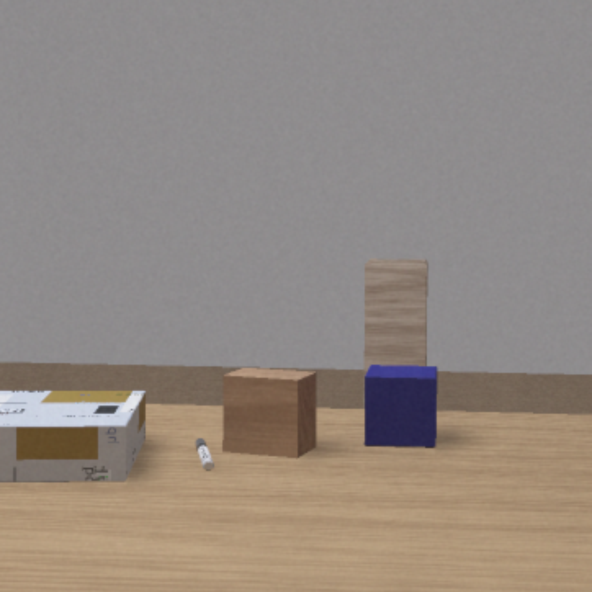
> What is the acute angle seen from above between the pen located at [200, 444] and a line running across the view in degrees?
81°
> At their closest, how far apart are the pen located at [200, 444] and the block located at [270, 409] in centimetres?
1.2 centimeters
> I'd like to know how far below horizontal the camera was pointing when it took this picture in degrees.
6°
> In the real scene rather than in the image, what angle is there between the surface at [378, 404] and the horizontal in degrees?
90°
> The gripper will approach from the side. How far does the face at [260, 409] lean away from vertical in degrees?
0°
